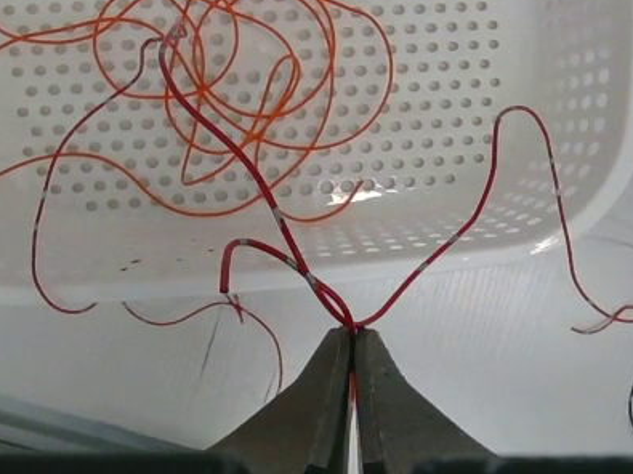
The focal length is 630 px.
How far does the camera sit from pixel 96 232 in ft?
1.173

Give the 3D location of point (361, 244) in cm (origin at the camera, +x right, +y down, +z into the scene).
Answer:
(2.3, 0.4, 31.7)

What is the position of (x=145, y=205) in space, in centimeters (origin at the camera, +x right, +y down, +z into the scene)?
(-9.6, -1.7, 36.1)

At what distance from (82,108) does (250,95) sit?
0.092m

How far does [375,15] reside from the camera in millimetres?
358

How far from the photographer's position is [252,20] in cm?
33.9

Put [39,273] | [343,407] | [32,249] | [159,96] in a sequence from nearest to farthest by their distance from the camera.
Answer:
[343,407], [39,273], [32,249], [159,96]

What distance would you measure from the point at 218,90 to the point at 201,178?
0.050 meters

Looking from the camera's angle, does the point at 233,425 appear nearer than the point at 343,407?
No

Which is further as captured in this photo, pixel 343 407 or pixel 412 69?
pixel 412 69

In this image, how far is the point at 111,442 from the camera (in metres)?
0.378

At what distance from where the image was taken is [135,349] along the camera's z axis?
0.374 meters

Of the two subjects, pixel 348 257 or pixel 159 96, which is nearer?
pixel 348 257

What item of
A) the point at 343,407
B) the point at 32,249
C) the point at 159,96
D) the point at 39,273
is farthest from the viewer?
the point at 159,96

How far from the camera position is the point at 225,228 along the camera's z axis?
0.360 metres

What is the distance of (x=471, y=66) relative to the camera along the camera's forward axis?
1.183 feet

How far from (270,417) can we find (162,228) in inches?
11.14

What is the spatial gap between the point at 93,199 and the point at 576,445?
0.329 m

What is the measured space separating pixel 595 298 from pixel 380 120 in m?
0.172

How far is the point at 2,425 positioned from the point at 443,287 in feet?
0.897

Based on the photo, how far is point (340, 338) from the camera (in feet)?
0.437

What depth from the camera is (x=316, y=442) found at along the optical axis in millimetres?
79

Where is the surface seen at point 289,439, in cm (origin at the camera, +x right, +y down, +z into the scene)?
(-0.3, 2.6, 8.0)
